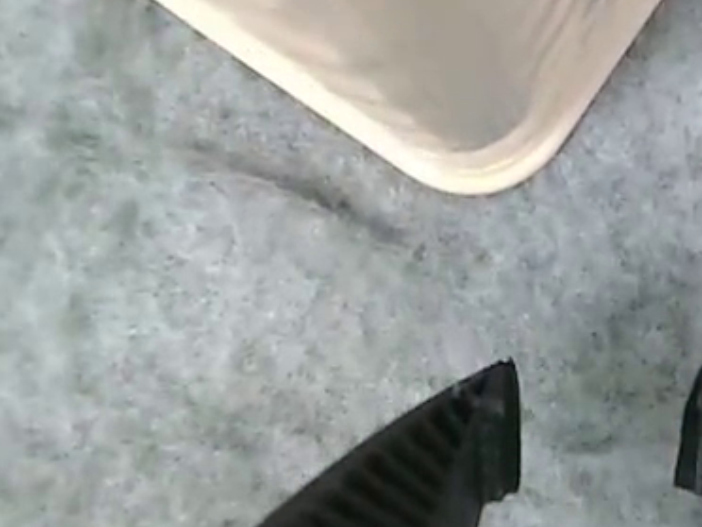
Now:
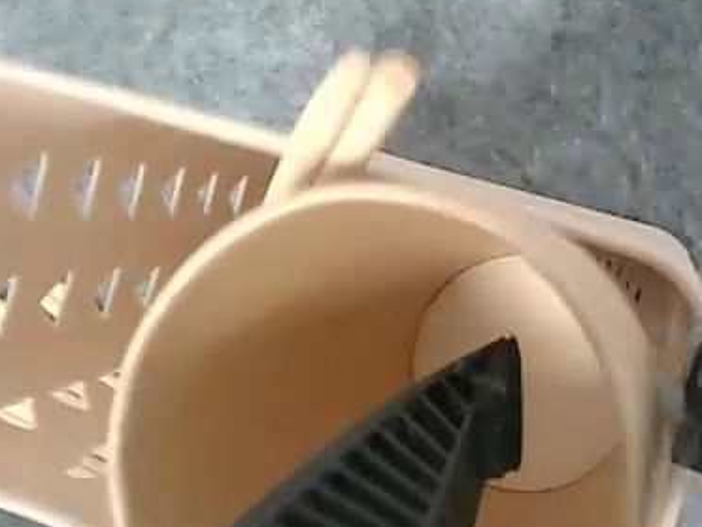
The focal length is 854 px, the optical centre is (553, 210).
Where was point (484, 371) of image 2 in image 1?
on the gripper
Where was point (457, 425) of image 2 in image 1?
on the gripper
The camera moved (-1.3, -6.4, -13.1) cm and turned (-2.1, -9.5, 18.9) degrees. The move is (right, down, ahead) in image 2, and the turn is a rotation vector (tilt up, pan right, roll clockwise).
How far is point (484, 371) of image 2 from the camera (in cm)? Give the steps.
In image 1: it moves with the camera, so can't triangulate
Depth ~ 12.0 cm
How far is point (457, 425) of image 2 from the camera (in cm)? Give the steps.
In image 1: it moves with the camera, so can't triangulate
Depth ~ 11.0 cm
